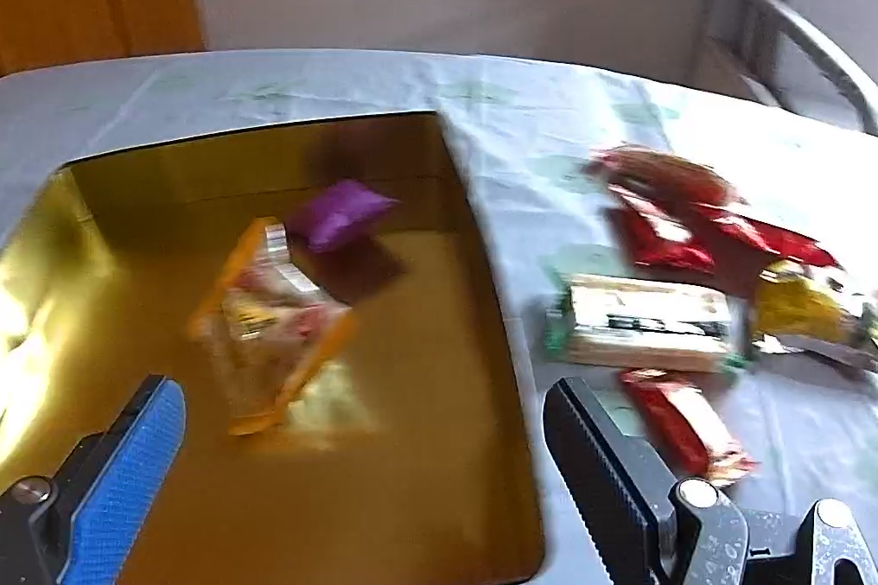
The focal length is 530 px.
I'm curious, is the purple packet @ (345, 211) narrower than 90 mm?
Yes

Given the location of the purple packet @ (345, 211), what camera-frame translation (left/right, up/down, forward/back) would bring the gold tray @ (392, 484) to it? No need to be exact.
23 mm to the left, then 120 mm up, then 89 mm forward

